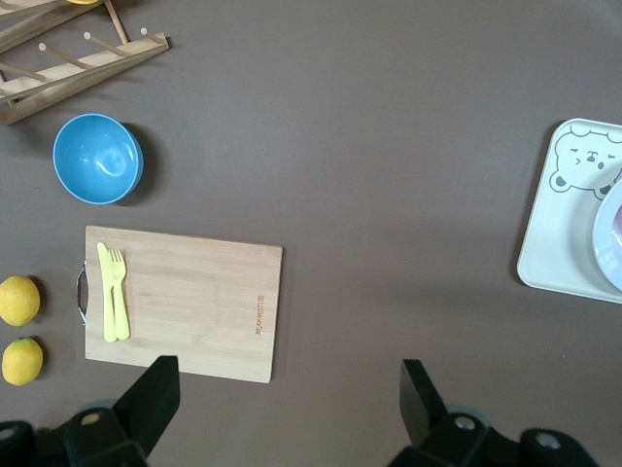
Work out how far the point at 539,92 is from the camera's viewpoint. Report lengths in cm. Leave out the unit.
57
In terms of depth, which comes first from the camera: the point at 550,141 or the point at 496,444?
point at 496,444
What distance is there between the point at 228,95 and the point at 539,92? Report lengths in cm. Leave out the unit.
48
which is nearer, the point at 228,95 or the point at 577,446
point at 577,446
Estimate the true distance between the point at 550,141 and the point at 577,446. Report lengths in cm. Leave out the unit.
59
